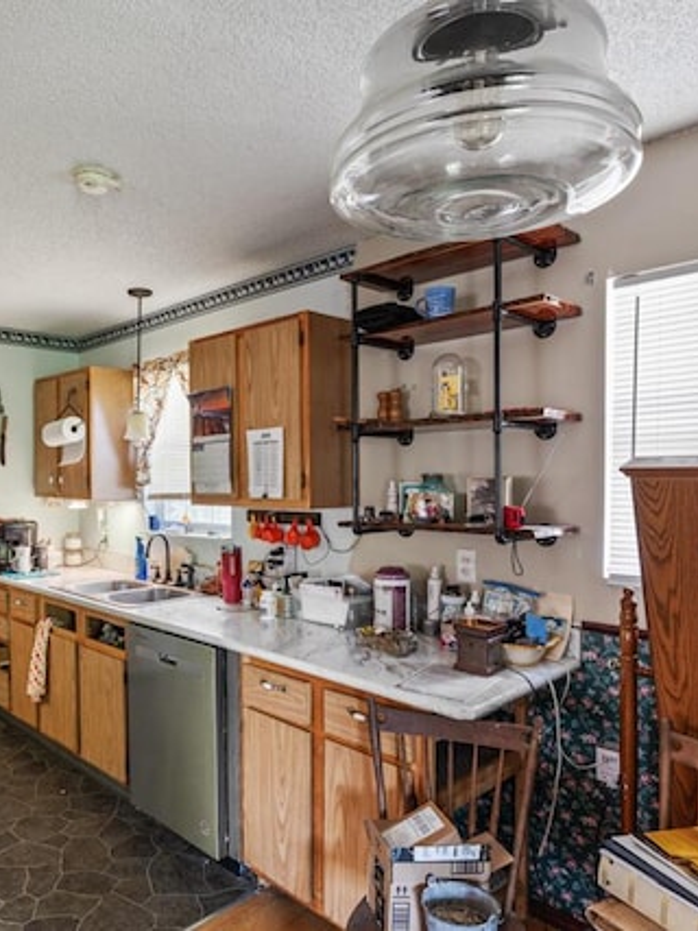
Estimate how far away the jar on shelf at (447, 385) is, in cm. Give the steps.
Endpoints: (450, 353), (449, 416)
Physical span ≈ 22.5 cm
Apparent span = √((450 - 449)² + (416 - 353)²) = 63 px
Focal length ≈ 660 px
Distance = focal length × physical span / apparent span = 660 × 22.5 / 63 = 235.7 cm
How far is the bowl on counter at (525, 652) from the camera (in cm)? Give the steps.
Endpoints: (504, 653), (546, 653)
Physical span ≈ 13.2 cm
Apparent span = 546 - 504 = 42 px
Distance = focal length × physical span / apparent span = 660 × 13.2 / 42 = 207.4 cm
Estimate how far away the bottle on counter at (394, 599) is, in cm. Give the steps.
Endpoints: (391, 565), (393, 632)
Physical span ≈ 25.5 cm
Apparent span = √((393 - 391)² + (632 - 565)²) = 67 px
Distance = focal length × physical span / apparent span = 660 × 25.5 / 67 = 251.2 cm
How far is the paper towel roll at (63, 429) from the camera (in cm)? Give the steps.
Endpoints: (40, 437), (86, 426)
Physical span ≈ 28.6 cm
Apparent span = √((86 - 40)² + (437 - 426)²) = 47 px
Distance = focal length × physical span / apparent span = 660 × 28.6 / 47 = 401.6 cm
